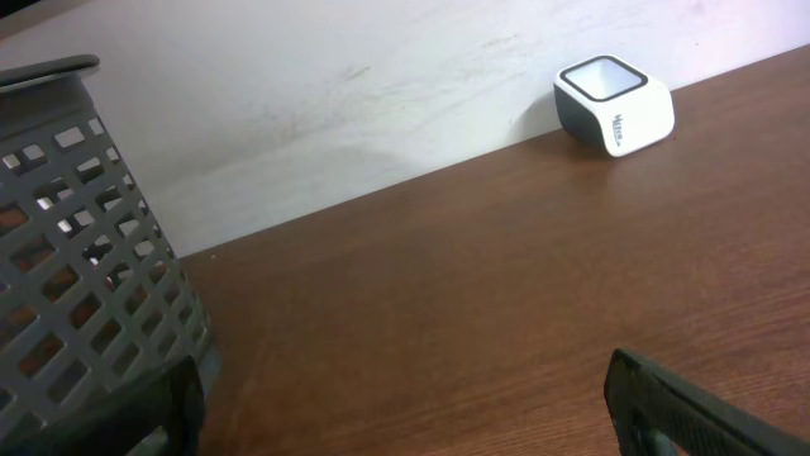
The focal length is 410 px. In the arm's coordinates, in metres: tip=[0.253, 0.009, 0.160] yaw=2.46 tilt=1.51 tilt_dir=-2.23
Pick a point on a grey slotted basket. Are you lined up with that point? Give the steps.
Grey slotted basket: pixel (103, 310)
Where the gripper would land if lowered vertically: below the picture
Offset right in the picture ≈ -0.239 m
Offset up in the picture ≈ 0.151 m
Picture right, in the arm's axes = (cos(yaw), sin(yaw)) = (cos(2.46), sin(2.46)) = (-0.777, 0.630)
Picture up, in the arm's axes = (-sin(yaw), cos(yaw)) = (-0.630, -0.777)
Move = offset right · picture right + offset up · picture up = -0.239 · (-0.777, 0.630) + 0.151 · (-0.630, -0.777) = (0.091, -0.268) m
New position = tip + move = (0.253, 0.009) + (0.091, -0.268) = (0.344, -0.259) m
Length of the move = √(0.091² + (-0.268)²) = 0.283 m
Lined up (within 0.02 m)? 0.283 ≥ 0.02, so no
